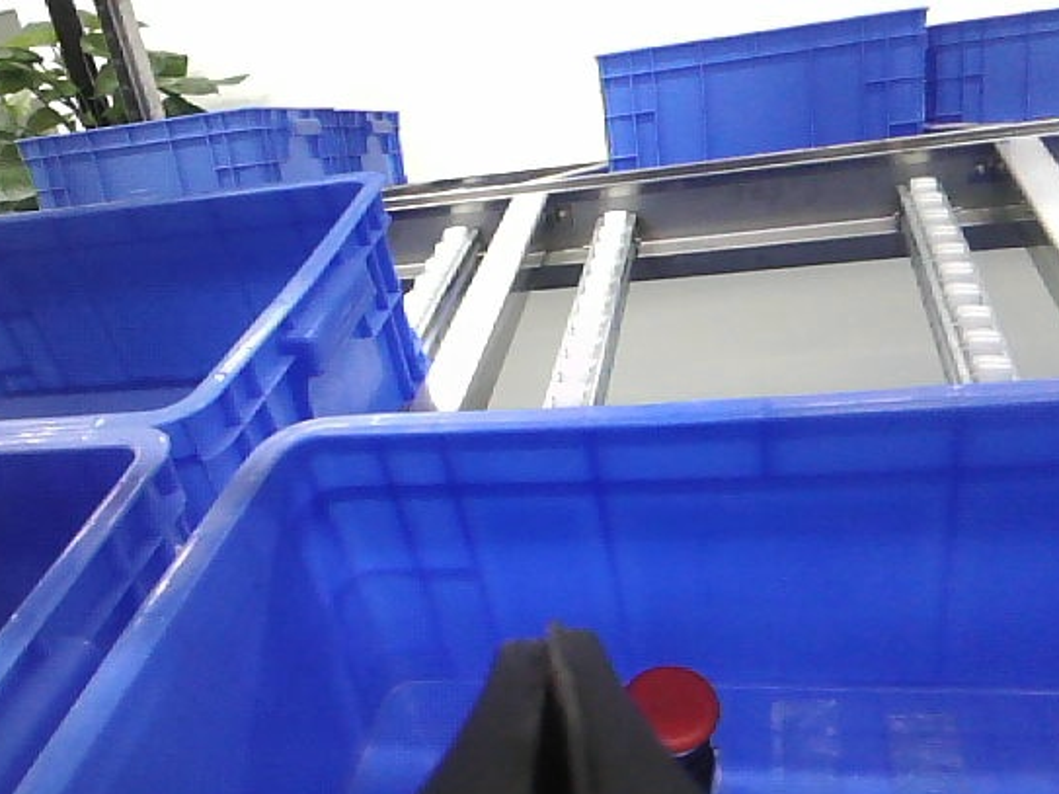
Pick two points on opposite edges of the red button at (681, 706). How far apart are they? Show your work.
Physical size: about 3.5 cm
Endpoints: (654, 668), (705, 740)
Apparent size = sqrt((705 - 654)^2 + (740 - 668)^2) = 88 px
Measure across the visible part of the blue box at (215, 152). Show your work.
Physical size: about 68.8 cm
Endpoints: (29, 166), (399, 140)
Apparent size = sqrt((399 - 29)^2 + (166 - 140)^2) = 371 px
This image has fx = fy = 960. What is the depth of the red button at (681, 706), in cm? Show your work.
Distance from the camera = focal length * physical size / apparent size = 960 * 3.5 / 88 = 38.2 cm
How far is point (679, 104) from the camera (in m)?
1.34
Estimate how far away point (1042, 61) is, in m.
1.52
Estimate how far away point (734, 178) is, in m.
1.00
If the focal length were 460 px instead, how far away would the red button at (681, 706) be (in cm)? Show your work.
Distance from the camera = focal length * physical size / apparent size = 460 * 3.5 / 88 = 18.3 cm
